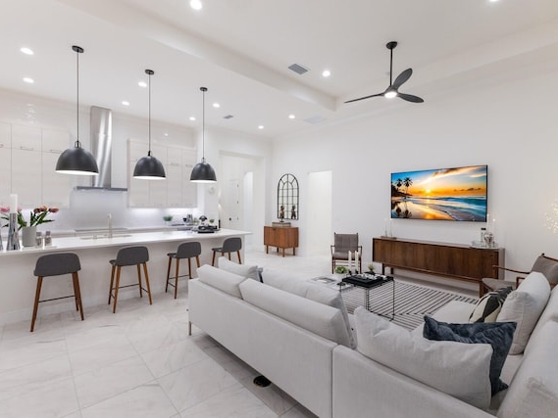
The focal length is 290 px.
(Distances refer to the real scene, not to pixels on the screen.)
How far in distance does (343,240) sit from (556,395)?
17.3 feet

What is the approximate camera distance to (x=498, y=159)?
4585 millimetres

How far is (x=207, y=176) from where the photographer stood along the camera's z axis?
16.9 ft

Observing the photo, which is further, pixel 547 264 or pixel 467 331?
pixel 547 264

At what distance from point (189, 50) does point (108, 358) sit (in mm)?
3759

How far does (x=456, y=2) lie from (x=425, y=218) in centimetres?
346

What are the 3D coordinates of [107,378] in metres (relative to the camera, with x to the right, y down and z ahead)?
(-1.46, 1.44, 2.49)

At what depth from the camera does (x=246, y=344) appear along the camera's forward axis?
7.76ft

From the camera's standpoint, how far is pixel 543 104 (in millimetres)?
4160

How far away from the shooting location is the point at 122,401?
2193mm

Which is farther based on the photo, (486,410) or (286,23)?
(286,23)

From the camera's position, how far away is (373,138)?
630cm

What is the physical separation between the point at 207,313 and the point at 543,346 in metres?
2.56

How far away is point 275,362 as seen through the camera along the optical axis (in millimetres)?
2086

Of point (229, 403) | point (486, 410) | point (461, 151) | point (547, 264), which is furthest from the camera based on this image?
point (461, 151)

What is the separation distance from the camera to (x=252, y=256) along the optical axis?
26.1 ft

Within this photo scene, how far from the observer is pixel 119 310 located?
400cm

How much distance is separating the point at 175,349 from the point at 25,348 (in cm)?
153

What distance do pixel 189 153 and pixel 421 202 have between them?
18.2 ft

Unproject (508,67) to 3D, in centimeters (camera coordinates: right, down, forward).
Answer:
(335, -208, 409)

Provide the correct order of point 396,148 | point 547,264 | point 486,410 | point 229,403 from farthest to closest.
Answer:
point 396,148, point 547,264, point 229,403, point 486,410

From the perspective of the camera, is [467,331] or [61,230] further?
[61,230]

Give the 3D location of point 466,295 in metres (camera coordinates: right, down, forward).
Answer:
(3.08, 1.42, 4.62)
